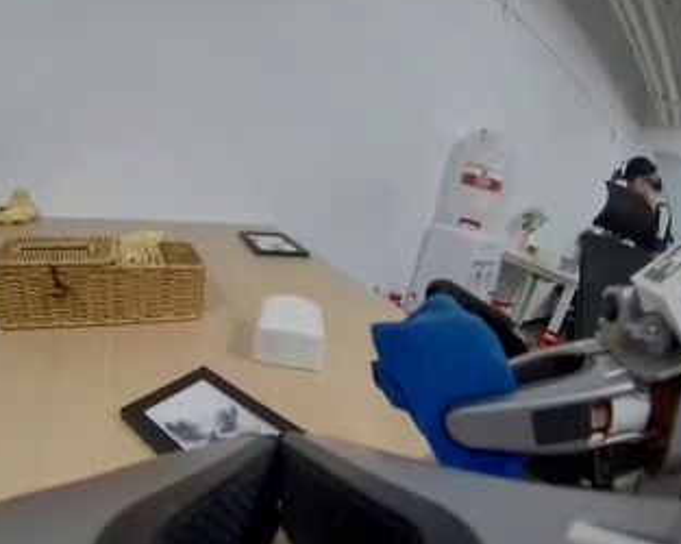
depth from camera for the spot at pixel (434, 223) It's roughly 168.9 cm from the lens.
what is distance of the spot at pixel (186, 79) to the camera Its depth is about 88.0 cm.
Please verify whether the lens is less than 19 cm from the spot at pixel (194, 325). No
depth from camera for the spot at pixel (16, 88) 59.5 cm or so.
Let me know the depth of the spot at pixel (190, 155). Maybe 97.2 cm.
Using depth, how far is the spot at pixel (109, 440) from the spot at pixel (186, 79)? Somewhere around 105.2 cm.
